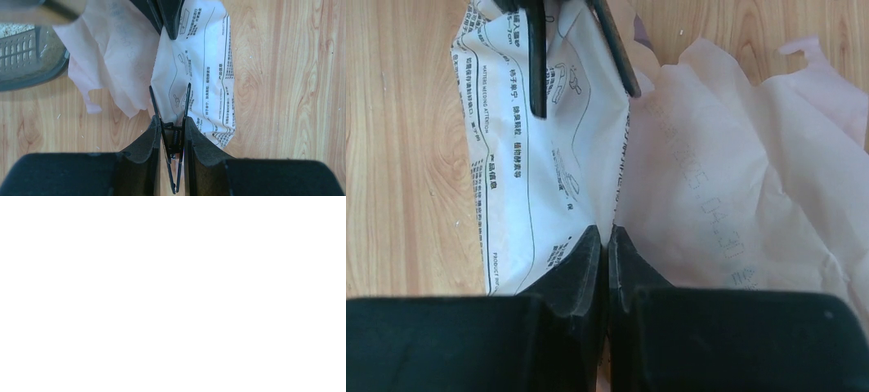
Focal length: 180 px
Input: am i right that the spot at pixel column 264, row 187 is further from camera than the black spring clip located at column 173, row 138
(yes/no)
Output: no
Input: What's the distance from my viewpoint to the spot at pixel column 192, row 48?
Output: Roughly 18.9 cm.
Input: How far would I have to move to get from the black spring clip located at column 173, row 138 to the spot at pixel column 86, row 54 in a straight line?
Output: roughly 11.8 cm
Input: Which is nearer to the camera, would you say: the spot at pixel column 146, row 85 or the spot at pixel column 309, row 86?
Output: The spot at pixel column 146, row 85 is nearer.
